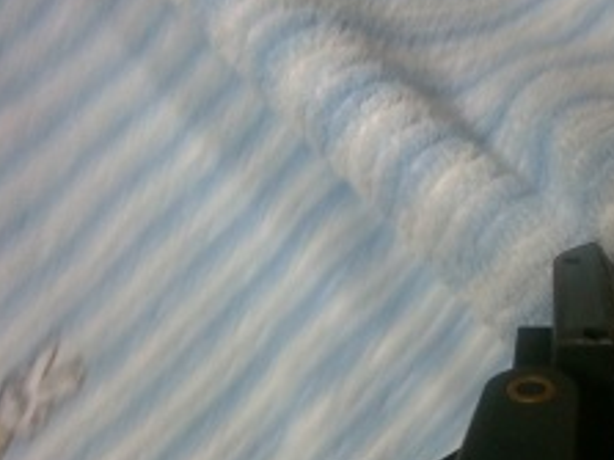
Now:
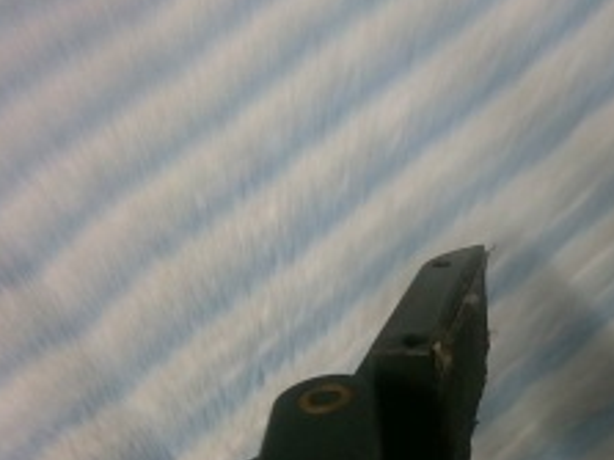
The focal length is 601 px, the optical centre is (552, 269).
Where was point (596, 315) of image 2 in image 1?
hidden
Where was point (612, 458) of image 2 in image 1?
hidden
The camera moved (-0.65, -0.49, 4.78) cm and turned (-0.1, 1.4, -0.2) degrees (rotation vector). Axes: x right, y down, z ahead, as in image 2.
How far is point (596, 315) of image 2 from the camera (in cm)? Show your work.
In image 1: hidden, so can't triangulate
Depth ≈ 13.0 cm
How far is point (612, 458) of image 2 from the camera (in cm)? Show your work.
In image 1: hidden, so can't triangulate
Depth ≈ 12.4 cm
